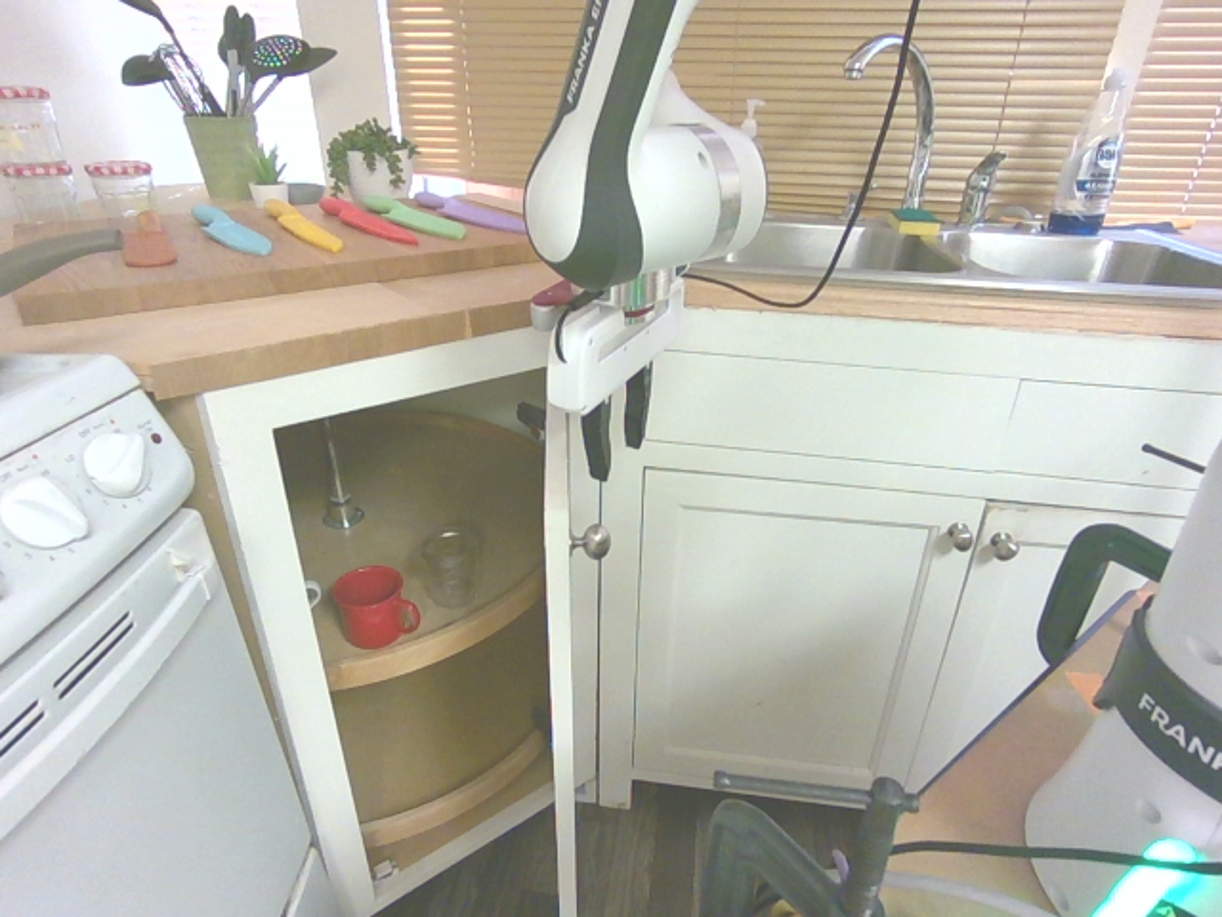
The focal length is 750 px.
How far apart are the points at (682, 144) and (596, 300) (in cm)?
16.2
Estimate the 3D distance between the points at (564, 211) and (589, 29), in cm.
9.9
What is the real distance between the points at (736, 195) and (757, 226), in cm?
3.9
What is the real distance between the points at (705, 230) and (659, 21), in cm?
14.0
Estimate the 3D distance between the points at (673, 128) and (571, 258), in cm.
11.7
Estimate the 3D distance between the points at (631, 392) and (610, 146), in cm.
32.8
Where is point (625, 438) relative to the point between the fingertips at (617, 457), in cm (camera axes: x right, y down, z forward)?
0.8, -2.0, 2.4
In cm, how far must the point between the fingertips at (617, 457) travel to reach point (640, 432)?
3.6
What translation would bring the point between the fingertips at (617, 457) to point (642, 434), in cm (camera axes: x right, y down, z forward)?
2.5, -2.3, 1.2
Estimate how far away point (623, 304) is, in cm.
61.8
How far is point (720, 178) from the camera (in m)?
0.497
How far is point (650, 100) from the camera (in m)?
0.423
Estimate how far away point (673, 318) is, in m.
0.731
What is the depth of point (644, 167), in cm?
45.4
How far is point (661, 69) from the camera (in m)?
0.413
